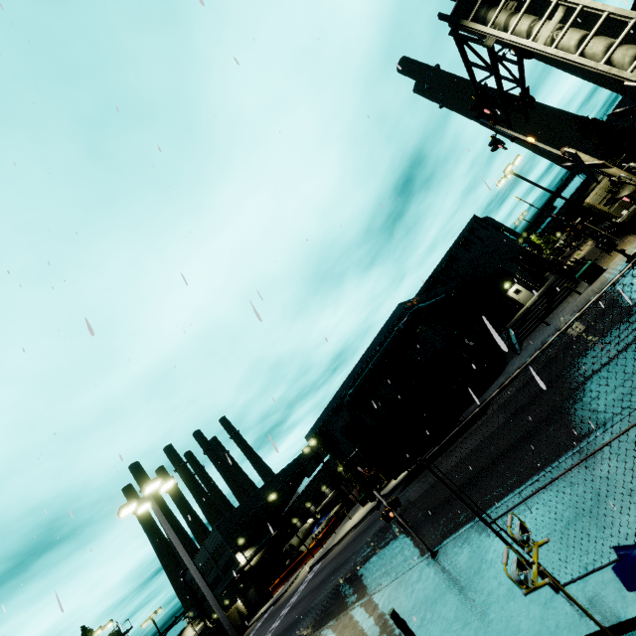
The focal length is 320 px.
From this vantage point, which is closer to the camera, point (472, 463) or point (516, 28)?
point (516, 28)

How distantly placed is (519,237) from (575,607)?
219 ft

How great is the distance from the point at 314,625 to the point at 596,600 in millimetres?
20251

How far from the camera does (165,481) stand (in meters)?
15.2

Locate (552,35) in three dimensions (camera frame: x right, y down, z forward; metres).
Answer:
(4.76, -5.75, 6.47)

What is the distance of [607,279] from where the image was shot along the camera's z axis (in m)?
20.2

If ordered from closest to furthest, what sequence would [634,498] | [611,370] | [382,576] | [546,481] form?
[634,498] < [546,481] < [611,370] < [382,576]

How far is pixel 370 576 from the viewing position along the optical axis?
1692 cm

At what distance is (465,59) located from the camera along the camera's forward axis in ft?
28.0

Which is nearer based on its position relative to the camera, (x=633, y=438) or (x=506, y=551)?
(x=506, y=551)

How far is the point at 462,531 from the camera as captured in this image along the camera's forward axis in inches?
428

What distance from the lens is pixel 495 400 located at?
22.9 metres

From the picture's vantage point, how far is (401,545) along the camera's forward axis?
16391 mm

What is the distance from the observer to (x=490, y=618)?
22.0 ft

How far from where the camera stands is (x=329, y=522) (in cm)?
4894

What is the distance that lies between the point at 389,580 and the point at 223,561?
60979mm

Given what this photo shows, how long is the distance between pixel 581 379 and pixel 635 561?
1010 centimetres

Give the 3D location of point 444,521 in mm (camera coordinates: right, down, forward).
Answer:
(5528, 8867, 13875)

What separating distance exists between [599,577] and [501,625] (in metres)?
2.32

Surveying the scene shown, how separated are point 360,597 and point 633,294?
778 inches

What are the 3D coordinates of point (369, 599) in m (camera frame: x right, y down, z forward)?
(2.19, 12.06, 13.61)

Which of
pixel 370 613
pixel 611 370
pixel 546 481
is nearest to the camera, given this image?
pixel 546 481

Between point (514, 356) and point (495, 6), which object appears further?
point (514, 356)
